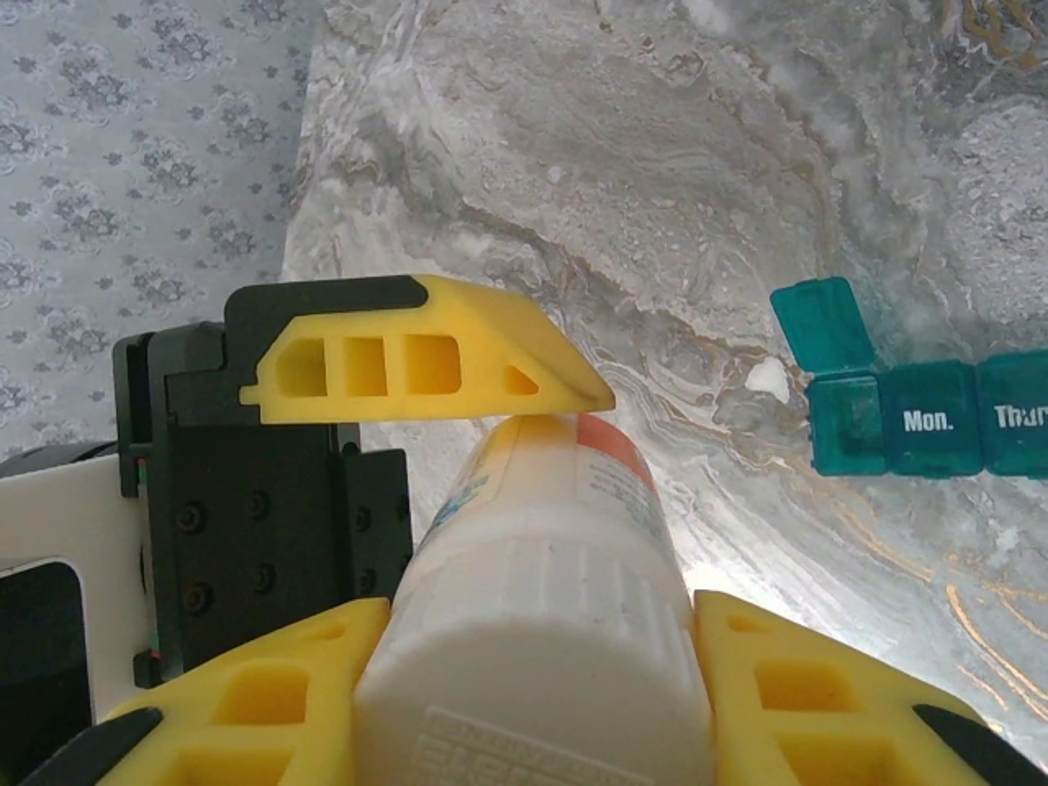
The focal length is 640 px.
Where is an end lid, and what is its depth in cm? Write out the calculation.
Location: (821, 325)
Opposite edges: (787, 342), (860, 316)
Size in the image = sqrt((860 - 787)^2 + (342 - 316)^2) = 77 px
True size ≈ 2.7 cm
Depth = focal length * true size / size in the image = 640 * 2.7 / 77 = 22.4 cm
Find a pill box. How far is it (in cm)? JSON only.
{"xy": [917, 423], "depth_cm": 22.3}
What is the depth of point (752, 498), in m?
0.293
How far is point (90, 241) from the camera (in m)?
0.586
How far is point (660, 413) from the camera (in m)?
0.328
